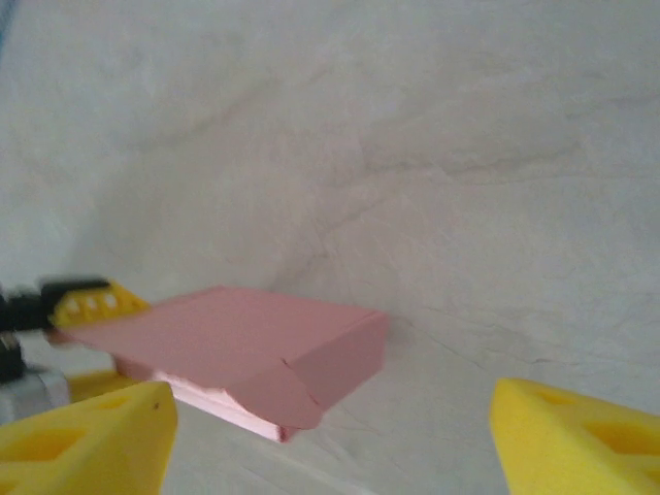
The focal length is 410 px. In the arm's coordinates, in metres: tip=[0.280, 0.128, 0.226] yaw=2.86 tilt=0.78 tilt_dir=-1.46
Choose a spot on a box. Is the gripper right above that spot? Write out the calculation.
Box: at (237, 345)
Where the gripper would land: (437, 366)
Offset right in the picture: about -0.083 m
Offset up in the picture: about 0.014 m
Picture right, in the arm's axes = (cos(yaw), sin(yaw)) = (cos(2.86), sin(2.86)) = (-0.961, 0.278)
Picture up, in the arm's axes = (-sin(yaw), cos(yaw)) = (-0.278, -0.961)
Move = offset right * picture right + offset up * picture up = -0.083 * (-0.961, 0.278) + 0.014 * (-0.278, -0.961) = (0.076, -0.037) m
Goal = tip + move = (0.280, 0.128) + (0.076, -0.037) = (0.356, 0.091) m
Distance to move = sqrt(0.076^2 + (-0.037)^2) = 0.085 m
Lined up (within 0.02 m)? 0.085 >= 0.02, so no
